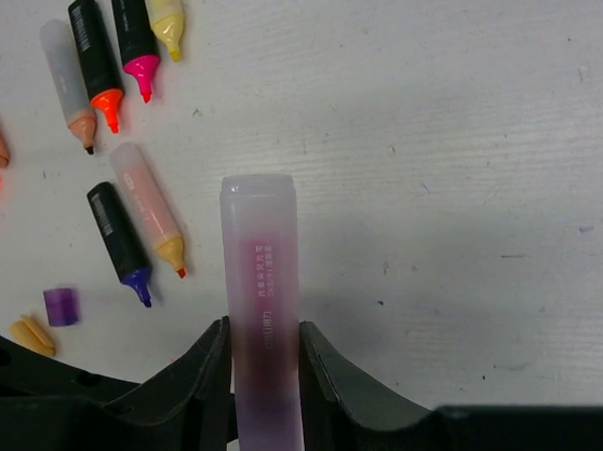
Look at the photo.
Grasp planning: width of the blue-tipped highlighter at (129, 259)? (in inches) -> Something like 0.9 inches.
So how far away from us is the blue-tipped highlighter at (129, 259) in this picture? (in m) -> Around 0.303 metres.
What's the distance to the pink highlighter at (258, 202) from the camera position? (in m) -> 0.125 metres, roughly.
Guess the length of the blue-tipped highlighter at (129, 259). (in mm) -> Best guess, 97 millimetres.
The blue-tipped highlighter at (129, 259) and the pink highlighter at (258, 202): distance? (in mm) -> Somewhere around 203 millimetres.
